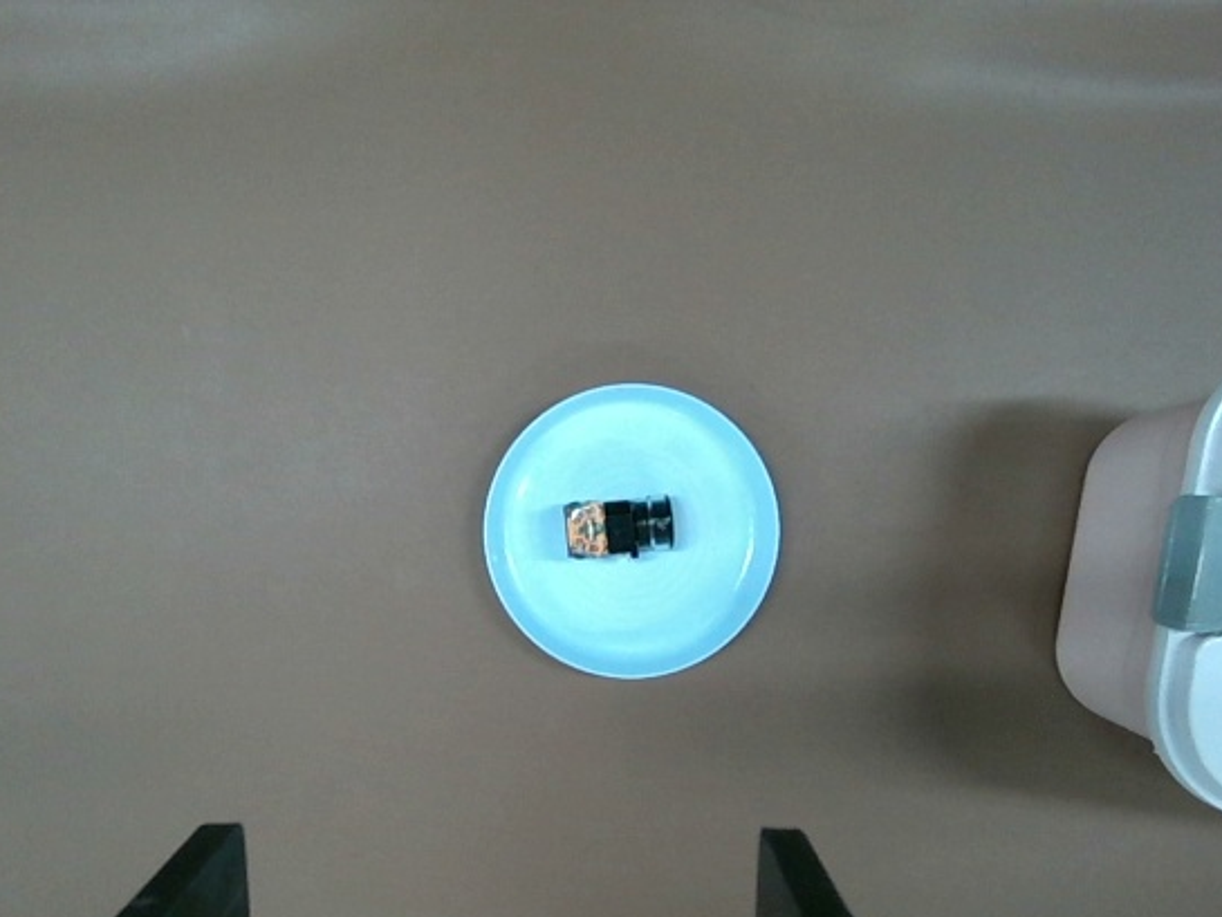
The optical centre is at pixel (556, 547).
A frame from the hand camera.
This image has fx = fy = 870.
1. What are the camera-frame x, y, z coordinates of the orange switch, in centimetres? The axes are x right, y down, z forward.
(3.7, -0.9, 53.3)
